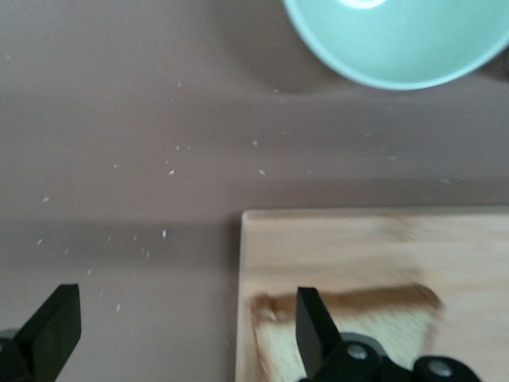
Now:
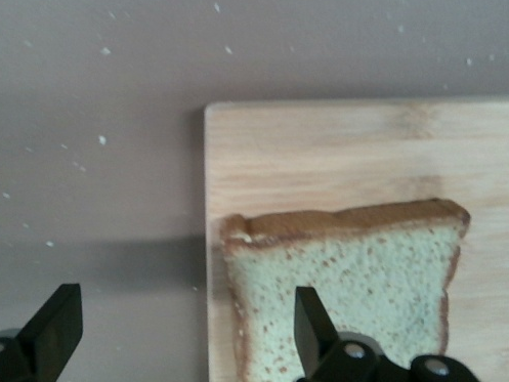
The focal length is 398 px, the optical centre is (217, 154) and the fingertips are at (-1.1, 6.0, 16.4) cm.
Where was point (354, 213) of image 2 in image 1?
[353, 295]
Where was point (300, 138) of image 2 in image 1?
[313, 239]
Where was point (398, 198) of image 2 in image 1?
[388, 283]
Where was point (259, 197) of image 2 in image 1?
[282, 282]
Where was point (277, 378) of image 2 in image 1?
out of view
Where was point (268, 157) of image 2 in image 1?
[289, 252]
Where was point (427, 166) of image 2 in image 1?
[410, 260]
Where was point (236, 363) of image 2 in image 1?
out of view
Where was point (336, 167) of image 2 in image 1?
[340, 261]
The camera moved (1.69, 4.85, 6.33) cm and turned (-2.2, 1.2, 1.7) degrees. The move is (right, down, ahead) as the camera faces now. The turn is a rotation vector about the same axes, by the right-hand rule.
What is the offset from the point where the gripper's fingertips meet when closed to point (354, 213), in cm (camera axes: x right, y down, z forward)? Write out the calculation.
Match in image 1: (353, 295)
Lens distortion: small
Without the rotation = (353, 295) rotated by (2.2, -1.2, -1.7) degrees = (346, 273)
Shift in y = 273 - 213 = 60 px
Pixels from centre = 273 - 154 = 119 px
Depth = (focal length * move down - pixels from centre * move ahead) / shift = (398 * 4.85 - 119 * 6.33) / 60 = (1930.3 - 753.27) / 60 = 1177.03 / 60 = 19.6 cm
Right of the camera = (x - centre x) * depth / focal length = (354 - 217) * 19.6 / 398 = 6.7 cm
Down from the camera = (y - centre y) * depth / focal length = (213 - 154) * 19.6 / 398 = 2.9 cm
Offset = (right, down, depth) - fingertips = (6.7, 2.9, 19.6) - (-1.1, 6.0, 16.4) = (7.8, -3.1, 3.2) cm
Between the fingers? no
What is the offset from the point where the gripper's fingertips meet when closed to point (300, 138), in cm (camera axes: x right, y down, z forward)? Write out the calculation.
Match in image 1: (313, 239)
Lens distortion: small
Without the rotation = (313, 239) rotated by (2.2, -1.2, -1.7) degrees = (306, 220)
Shift in y = 220 - 138 = 82 px
Pixels from centre = 220 - 154 = 66 px
Depth = (focal length * move down - pixels from centre * move ahead) / shift = (398 * 4.85 - 66 * 6.33) / 82 = (1930.3 - 417.78) / 82 = 1512.52 / 82 = 18.4 cm
Right of the camera = (x - centre x) * depth / focal length = (300 - 217) * 18.4 / 398 = 3.8 cm
Down from the camera = (y - centre y) * depth / focal length = (138 - 154) * 18.4 / 398 = -0.7 cm
Offset = (right, down, depth) - fingertips = (3.8, -0.7, 18.4) - (-1.1, 6.0, 16.4) = (4.9, -6.7, 2.0) cm
Between the fingers? no
